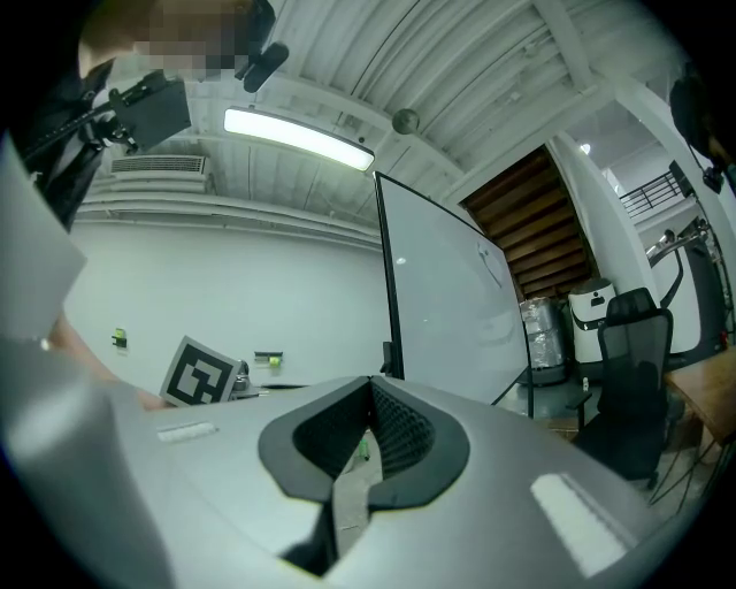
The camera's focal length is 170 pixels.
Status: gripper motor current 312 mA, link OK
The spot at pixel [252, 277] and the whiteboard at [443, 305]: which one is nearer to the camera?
The whiteboard at [443, 305]

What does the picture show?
A fisheye view from a gripper in a white-walled workspace, with a large whiteboard, a black mesh office chair, a square black-and-white marker and a person at the upper left.

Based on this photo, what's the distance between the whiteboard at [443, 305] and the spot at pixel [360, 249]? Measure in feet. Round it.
8 ft

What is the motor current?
312 mA

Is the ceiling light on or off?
It's on.

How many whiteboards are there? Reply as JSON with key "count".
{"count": 1}

